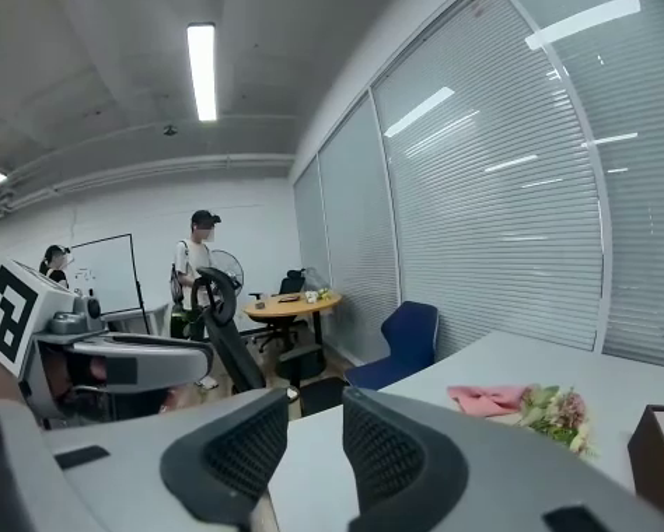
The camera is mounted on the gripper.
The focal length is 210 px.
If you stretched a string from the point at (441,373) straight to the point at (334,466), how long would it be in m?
0.43 m
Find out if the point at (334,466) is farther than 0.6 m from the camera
no
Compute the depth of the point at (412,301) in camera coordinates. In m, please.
1.26 m
